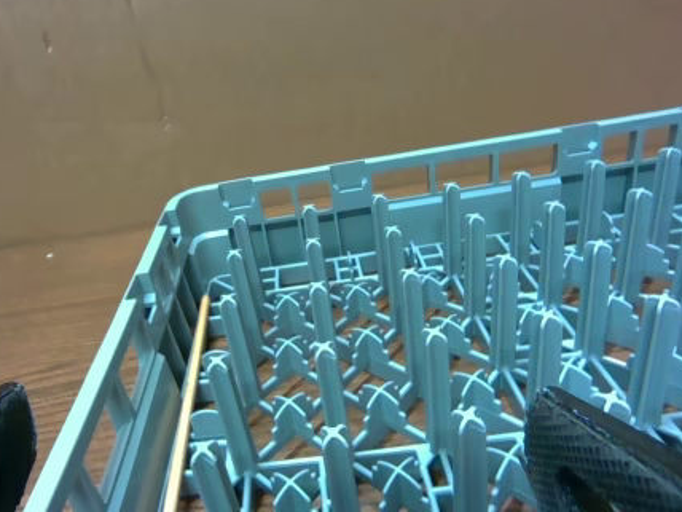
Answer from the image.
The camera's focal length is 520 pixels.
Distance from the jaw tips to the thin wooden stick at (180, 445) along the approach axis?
14 cm.
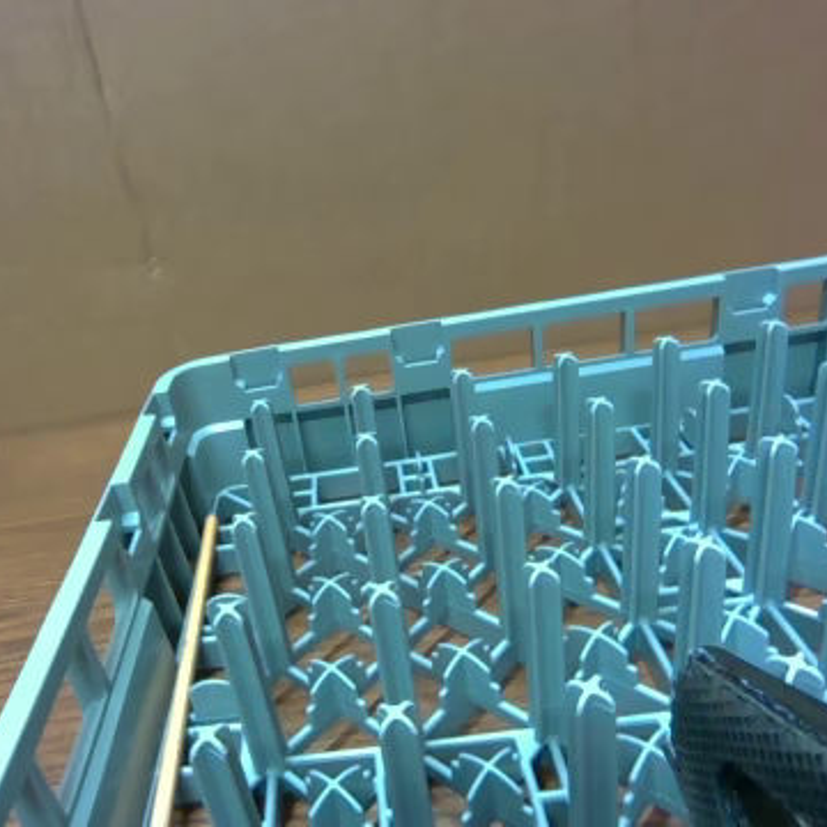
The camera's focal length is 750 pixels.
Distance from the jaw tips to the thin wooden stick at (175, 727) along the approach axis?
15 cm.
